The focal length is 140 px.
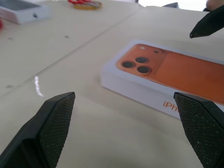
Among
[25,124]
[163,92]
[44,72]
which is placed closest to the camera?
[25,124]

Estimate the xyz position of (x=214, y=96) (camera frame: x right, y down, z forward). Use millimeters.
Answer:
(99, 12, 133)

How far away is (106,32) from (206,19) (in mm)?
211

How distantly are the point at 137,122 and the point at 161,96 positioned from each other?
1.45 inches

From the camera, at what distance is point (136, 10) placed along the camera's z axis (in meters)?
0.511

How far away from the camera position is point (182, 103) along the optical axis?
92 millimetres

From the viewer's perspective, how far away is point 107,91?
6.92 inches

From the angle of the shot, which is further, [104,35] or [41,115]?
[104,35]

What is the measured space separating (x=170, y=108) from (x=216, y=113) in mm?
79

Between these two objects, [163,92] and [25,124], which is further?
[163,92]

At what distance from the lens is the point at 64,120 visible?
81mm

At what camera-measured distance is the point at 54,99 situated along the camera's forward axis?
79 mm

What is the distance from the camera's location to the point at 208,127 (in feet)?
0.217

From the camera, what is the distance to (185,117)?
8.8 centimetres

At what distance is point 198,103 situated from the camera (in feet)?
0.246

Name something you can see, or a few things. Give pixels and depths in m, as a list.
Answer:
- white box [139, 91]: 0.153 m

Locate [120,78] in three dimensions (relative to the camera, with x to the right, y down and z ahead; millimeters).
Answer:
(10, -7, 157)
